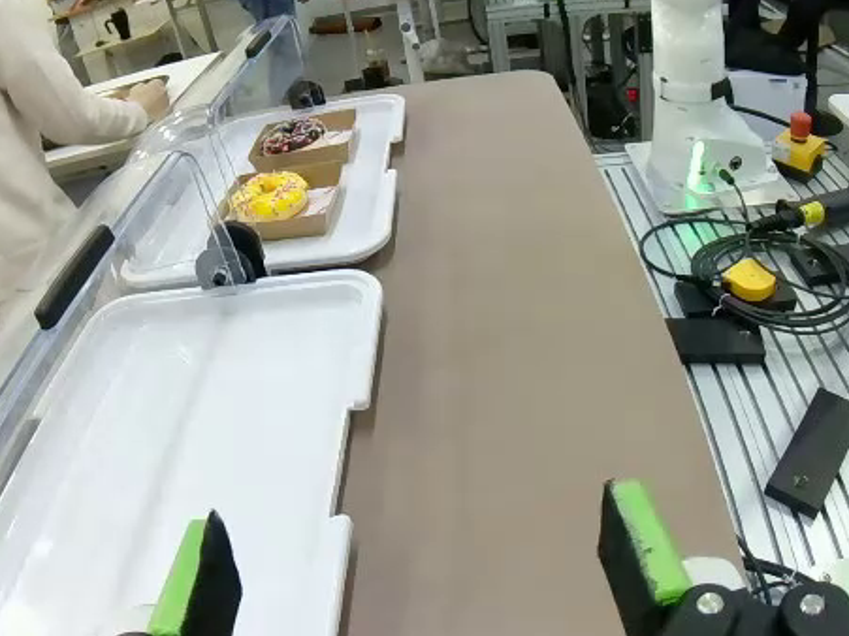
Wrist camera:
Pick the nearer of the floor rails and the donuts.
floor rails

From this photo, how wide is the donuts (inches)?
3.7

